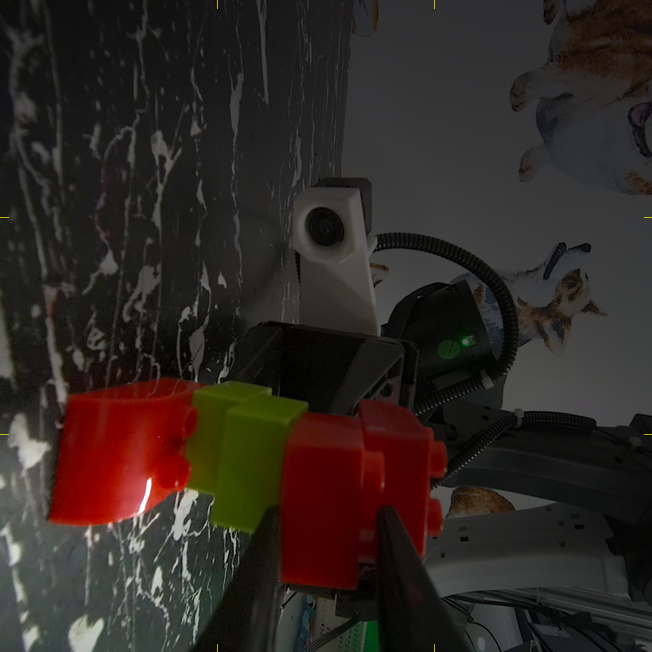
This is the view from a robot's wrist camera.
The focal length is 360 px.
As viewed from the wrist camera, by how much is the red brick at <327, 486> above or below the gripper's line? 1.4cm up
